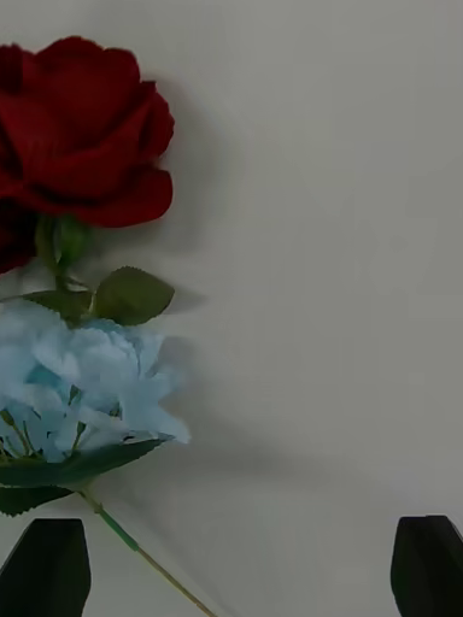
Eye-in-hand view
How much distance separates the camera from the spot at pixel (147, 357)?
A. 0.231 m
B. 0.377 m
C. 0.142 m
A
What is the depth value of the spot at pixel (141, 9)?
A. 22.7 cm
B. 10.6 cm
A
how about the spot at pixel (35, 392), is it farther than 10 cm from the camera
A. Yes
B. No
A
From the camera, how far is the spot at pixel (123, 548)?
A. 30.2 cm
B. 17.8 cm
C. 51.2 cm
A
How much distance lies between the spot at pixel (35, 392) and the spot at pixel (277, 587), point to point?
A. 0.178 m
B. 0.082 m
A
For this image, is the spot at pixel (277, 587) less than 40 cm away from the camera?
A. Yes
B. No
A
